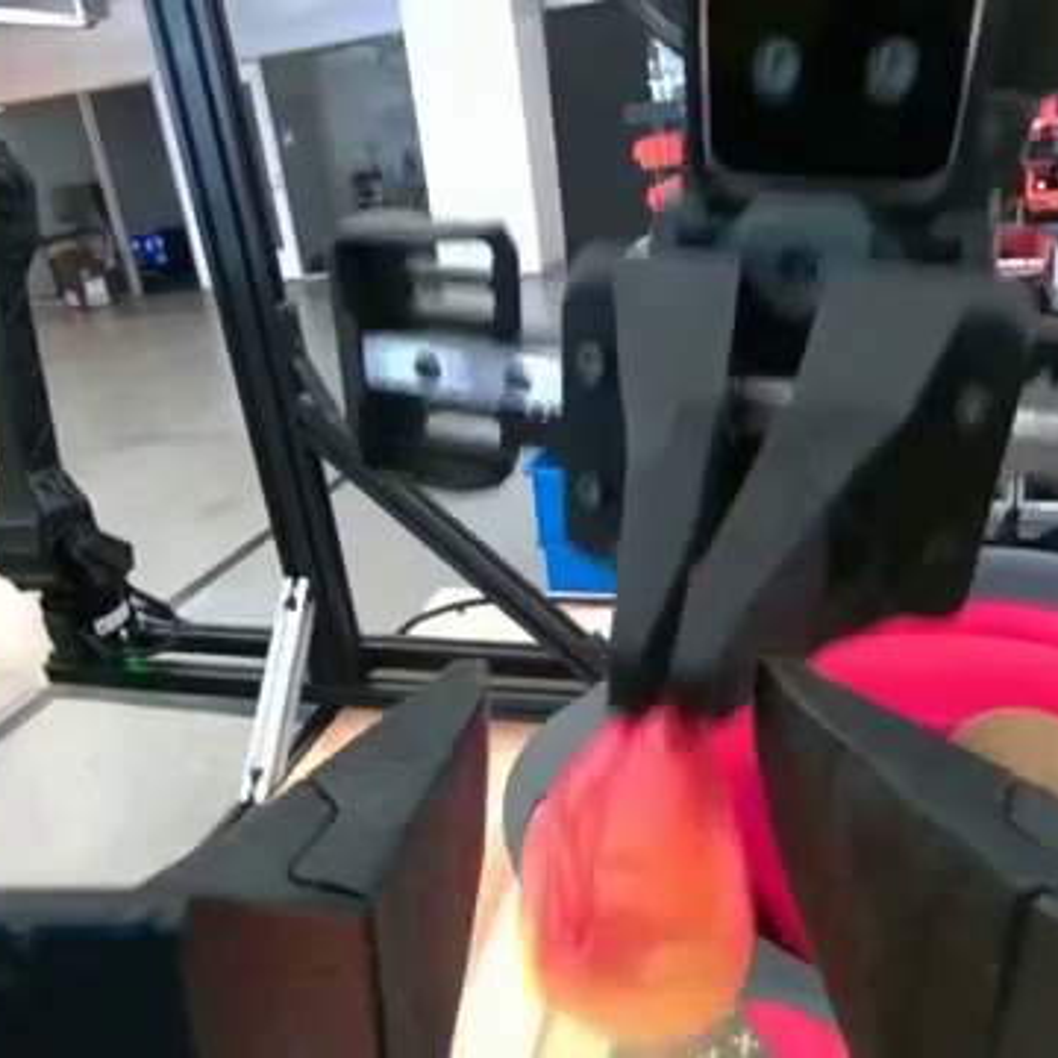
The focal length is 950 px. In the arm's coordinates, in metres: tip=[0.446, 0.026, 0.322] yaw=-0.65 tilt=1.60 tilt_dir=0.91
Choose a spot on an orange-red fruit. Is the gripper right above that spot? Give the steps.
Orange-red fruit: pixel (618, 868)
Going straight down, the gripper lands at: (619, 695)
Offset right in the image ≈ -0.003 m
Offset up in the image ≈ -0.013 m
Image right, in the arm's axes = (cos(yaw), sin(yaw)) = (cos(-0.65), sin(-0.65)) = (0.796, -0.605)
Image up, in the arm's axes = (-sin(yaw), cos(yaw)) = (0.605, 0.796)
Move = offset right × image right + offset up × image up = -0.003 × (0.796, -0.605) + (-0.013) × (0.605, 0.796) = (-0.010, -0.009) m
Goal = tip + move = (0.446, 0.026) + (-0.010, -0.009) = (0.436, 0.017) m
Distance to move = √((-0.010)² + (-0.009)²) = 0.013 m
Lined up (within 0.02 m)? 0.013 < 0.02, so yes
